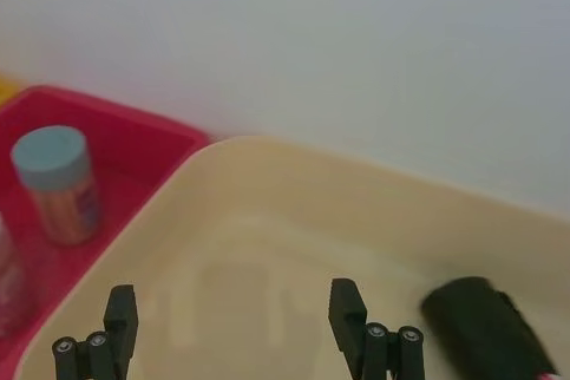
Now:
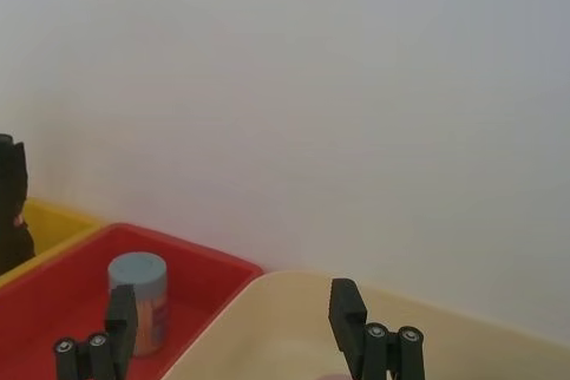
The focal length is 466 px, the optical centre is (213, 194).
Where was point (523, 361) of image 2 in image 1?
[503, 234]
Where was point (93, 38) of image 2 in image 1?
out of view
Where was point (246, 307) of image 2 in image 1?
[180, 186]
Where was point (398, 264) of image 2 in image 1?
[367, 125]
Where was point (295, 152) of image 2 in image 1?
out of view
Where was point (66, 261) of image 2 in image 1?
out of view
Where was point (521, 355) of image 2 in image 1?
[501, 228]
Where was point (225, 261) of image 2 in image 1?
[161, 128]
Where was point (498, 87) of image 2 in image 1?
out of view
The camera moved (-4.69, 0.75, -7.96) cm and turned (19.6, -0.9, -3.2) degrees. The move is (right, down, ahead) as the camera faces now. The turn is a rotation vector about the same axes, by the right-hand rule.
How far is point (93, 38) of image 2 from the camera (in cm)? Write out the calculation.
Match in image 1: out of view, so can't triangulate
Depth ≈ 46.2 cm
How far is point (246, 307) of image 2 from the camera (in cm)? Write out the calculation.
Match in image 1: (180, 186)
Lens distortion: small
With the camera's turn undone = (180, 186) rotated by (-19.6, 0.9, 3.2) degrees = (182, 349)
Parallax in x = 182 − 246 = -64 px
Pixels from centre = 182 − 213 = -31 px
Depth = (focal length × move right − pixels from centre × move ahead) / parallax = (466 × (-4.69) − (-31) × (-7.96)) / (-64) = (-2185.54 − 246.76) / (-64) = -2432.3 / (-64) = 38.0 cm
